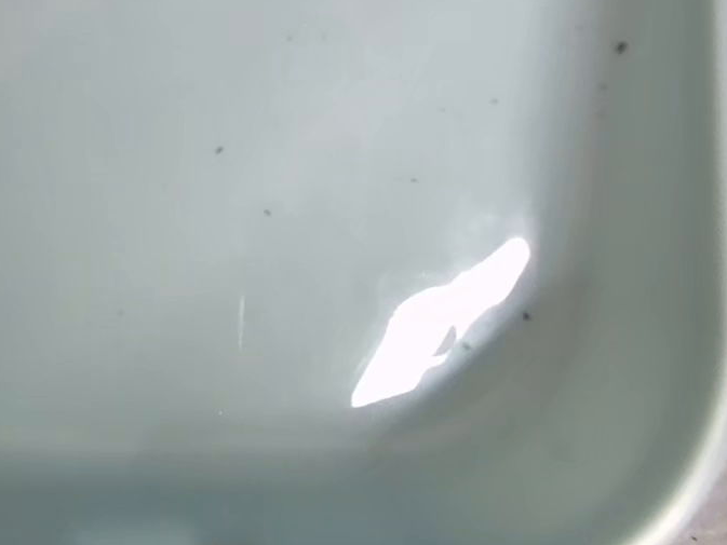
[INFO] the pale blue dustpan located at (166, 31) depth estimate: 8.5 centimetres
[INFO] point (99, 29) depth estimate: 8.3 centimetres
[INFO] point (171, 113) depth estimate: 8.7 centimetres
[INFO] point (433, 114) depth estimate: 9.6 centimetres
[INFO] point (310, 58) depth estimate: 9.1 centimetres
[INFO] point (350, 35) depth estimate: 9.1 centimetres
